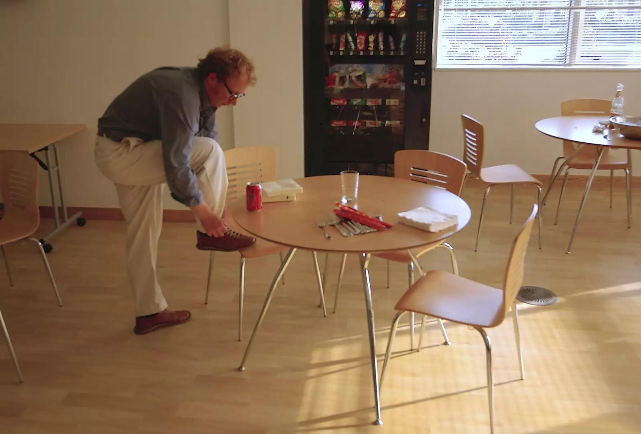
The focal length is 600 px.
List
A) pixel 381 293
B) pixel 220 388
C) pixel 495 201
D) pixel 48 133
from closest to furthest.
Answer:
pixel 220 388 → pixel 381 293 → pixel 48 133 → pixel 495 201

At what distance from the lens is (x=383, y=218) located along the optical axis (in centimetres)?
221

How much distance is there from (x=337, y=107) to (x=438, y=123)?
1062 mm

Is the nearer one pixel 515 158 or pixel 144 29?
pixel 144 29

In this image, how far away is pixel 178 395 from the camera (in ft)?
7.82

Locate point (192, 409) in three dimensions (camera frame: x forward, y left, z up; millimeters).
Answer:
(2299, 491, -737)

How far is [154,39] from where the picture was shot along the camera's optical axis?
4004 millimetres

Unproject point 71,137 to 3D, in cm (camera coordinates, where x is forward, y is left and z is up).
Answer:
(423, 175, 56)

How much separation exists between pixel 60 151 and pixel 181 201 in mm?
2390

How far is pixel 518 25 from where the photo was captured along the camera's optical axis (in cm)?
498

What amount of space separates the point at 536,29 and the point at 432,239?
367 centimetres

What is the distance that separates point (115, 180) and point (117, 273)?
114 centimetres

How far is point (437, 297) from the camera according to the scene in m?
2.17

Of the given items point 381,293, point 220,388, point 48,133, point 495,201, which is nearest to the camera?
point 220,388

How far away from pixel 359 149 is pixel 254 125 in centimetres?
92

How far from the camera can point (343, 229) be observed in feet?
6.89

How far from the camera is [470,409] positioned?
2277 mm

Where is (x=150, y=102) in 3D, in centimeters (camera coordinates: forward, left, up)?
(239, 68, 46)

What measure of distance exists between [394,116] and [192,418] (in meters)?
3.00

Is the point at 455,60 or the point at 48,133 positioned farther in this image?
the point at 455,60

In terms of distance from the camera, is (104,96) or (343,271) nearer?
(343,271)

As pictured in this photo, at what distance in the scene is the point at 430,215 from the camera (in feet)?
7.03

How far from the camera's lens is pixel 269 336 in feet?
9.16
